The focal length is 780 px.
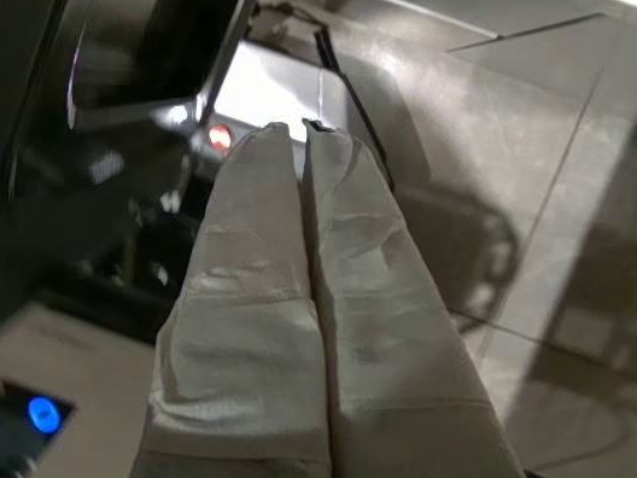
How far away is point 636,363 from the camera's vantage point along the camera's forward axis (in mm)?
1189

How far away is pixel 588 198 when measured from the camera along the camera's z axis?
1.120m

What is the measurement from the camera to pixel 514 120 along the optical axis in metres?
1.089

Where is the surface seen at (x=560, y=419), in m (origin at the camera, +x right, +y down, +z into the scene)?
(0.351, 0.266, 1.219)

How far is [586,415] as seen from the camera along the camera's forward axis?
121.6cm

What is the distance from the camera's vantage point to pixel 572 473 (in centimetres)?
124.3

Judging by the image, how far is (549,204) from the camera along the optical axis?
112.4 centimetres

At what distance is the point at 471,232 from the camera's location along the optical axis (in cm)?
114.0

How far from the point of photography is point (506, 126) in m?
1.092

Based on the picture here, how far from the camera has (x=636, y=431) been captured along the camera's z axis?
1219 millimetres

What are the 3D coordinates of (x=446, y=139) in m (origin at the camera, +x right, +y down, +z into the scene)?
(0.172, -0.139, 1.099)

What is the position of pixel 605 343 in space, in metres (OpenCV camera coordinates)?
(0.404, 0.148, 1.181)
